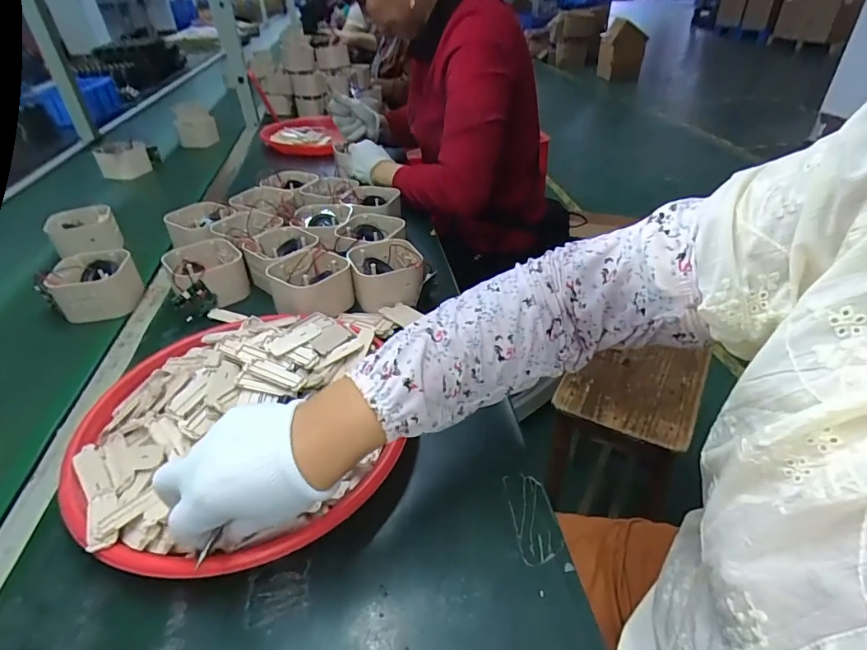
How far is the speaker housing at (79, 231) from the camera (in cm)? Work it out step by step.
Endpoints: (47, 236), (118, 225)
True size ≈ 11.4 cm
Size in the image = sqrt((118 - 47)^2 + (236 - 225)^2) = 72 px
Focal length ≈ 470 px
Depth = focal length * true size / size in the image = 470 * 11.4 / 72 = 74.4 cm
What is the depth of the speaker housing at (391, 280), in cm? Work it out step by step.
Endpoints: (351, 273), (426, 273)
True size ≈ 10.0 cm
Size in the image = 426 - 351 = 75 px
Depth = focal length * true size / size in the image = 470 * 10.0 / 75 = 62.7 cm
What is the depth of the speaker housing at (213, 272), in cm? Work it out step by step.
Endpoints: (163, 268), (246, 268)
True size ≈ 11.2 cm
Size in the image = 246 - 163 = 83 px
Depth = focal length * true size / size in the image = 470 * 11.2 / 83 = 63.4 cm
